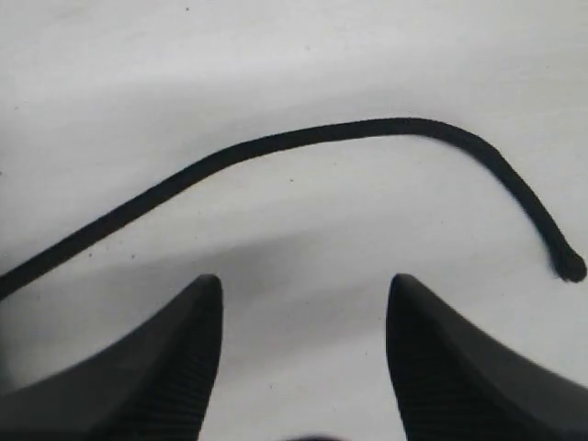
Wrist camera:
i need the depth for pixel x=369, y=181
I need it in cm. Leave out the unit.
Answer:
18.3
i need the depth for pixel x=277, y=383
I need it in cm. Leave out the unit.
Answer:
19.1
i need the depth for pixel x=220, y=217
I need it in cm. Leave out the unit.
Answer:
17.4
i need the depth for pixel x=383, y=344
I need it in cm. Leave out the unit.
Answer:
19.9
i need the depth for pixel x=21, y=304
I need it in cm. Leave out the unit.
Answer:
16.4
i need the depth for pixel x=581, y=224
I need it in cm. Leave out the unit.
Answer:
20.6
